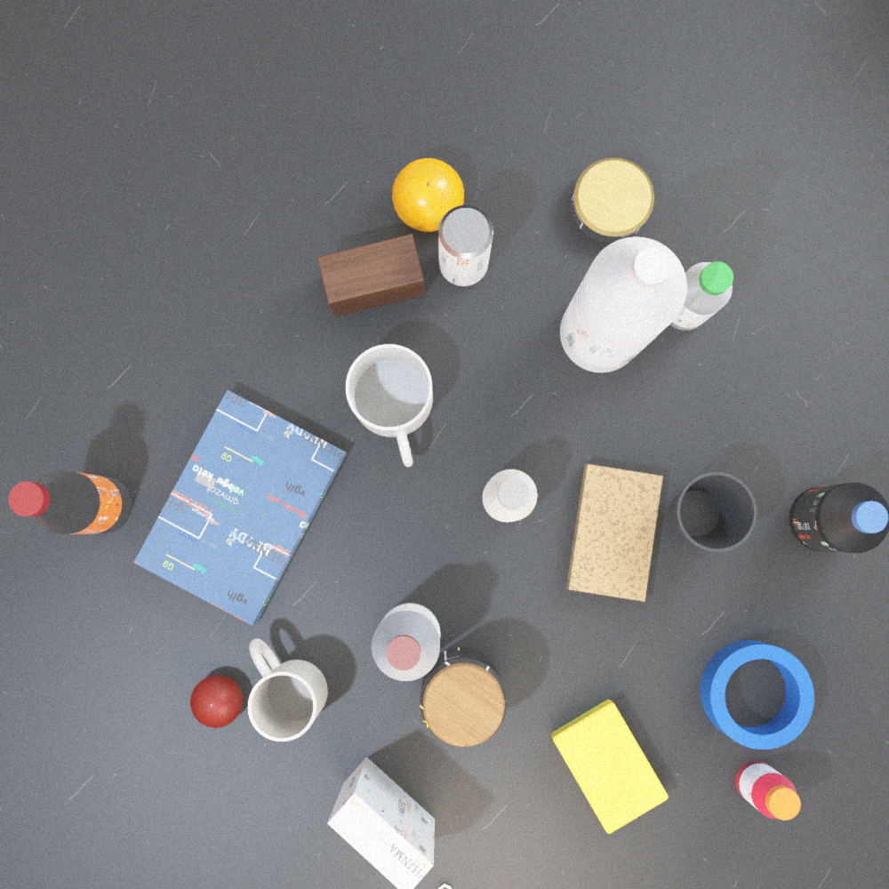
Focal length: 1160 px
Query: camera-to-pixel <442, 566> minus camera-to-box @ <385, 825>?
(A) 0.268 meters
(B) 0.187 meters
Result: (B)
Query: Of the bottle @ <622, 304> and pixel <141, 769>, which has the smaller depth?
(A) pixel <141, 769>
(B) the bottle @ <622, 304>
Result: (B)
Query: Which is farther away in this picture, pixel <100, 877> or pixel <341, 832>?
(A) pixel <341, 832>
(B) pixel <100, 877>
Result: (B)
